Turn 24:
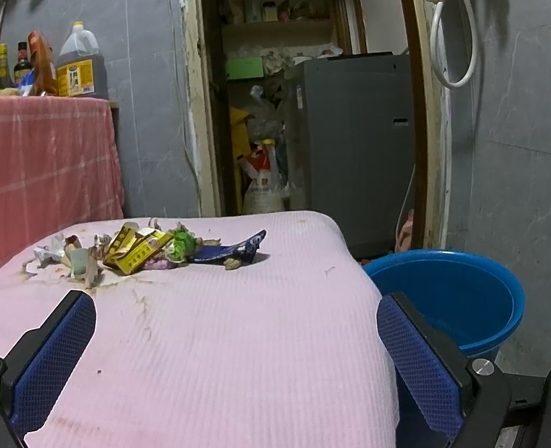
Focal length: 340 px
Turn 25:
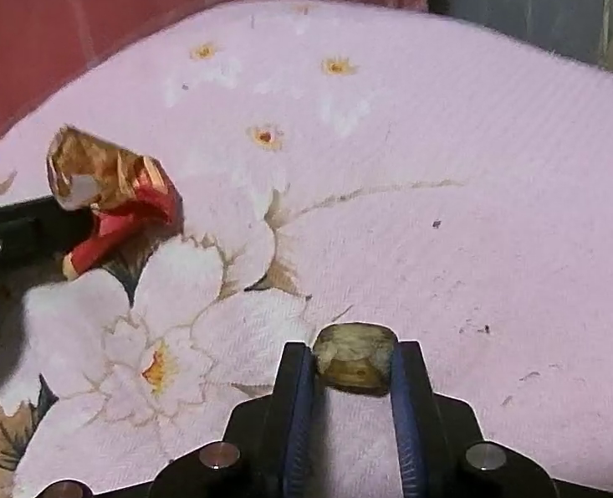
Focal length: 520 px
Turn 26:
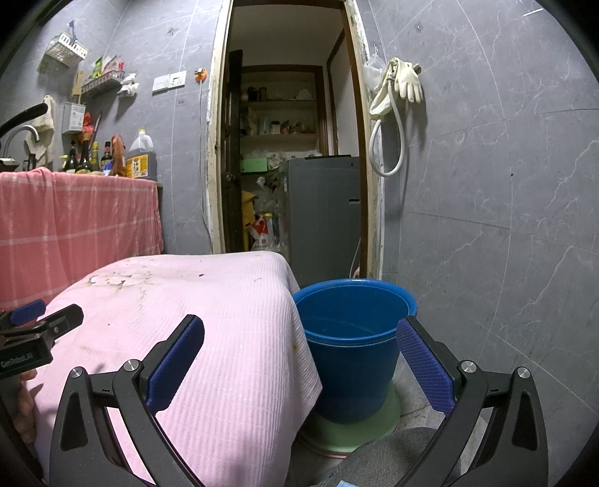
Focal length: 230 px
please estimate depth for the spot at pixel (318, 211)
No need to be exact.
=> 1.32m
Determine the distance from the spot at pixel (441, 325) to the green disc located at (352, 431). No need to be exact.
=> 0.53m
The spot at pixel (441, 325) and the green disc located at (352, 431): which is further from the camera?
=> the spot at pixel (441, 325)
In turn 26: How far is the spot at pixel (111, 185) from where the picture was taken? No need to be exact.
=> 0.47m
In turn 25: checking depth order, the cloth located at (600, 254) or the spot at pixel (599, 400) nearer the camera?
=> the spot at pixel (599, 400)
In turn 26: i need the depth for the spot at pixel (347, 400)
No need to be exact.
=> 0.38m
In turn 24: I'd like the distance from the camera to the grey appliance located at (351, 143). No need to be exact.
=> 1.27m
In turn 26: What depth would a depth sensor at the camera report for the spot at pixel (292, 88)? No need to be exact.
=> 1.94m
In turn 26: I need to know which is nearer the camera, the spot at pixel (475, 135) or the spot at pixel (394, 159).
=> the spot at pixel (475, 135)
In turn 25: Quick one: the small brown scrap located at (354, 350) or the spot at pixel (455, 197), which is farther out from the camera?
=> the spot at pixel (455, 197)
